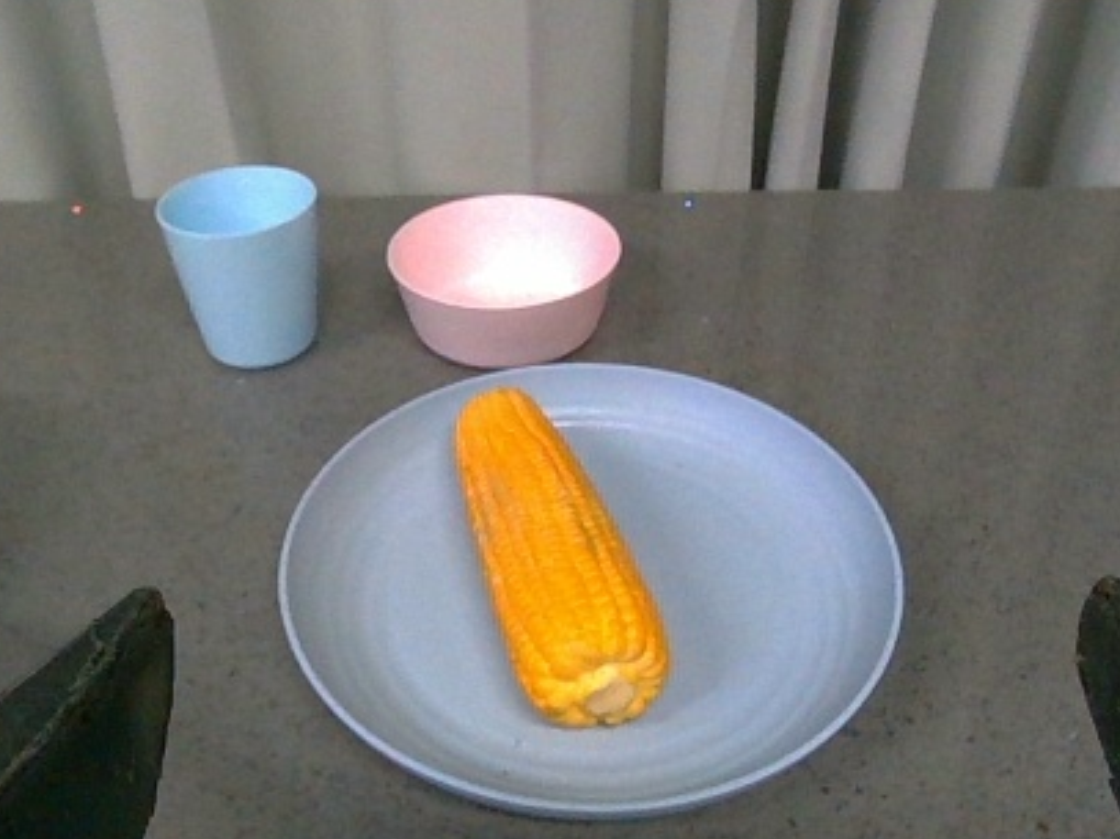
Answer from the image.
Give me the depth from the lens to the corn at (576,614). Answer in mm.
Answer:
Close to 352 millimetres.
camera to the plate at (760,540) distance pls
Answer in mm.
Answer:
Roughly 436 millimetres from the viewpoint.
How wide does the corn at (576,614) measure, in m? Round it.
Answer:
Close to 0.05 metres.
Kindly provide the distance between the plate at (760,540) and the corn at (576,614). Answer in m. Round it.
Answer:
roughly 0.11 metres
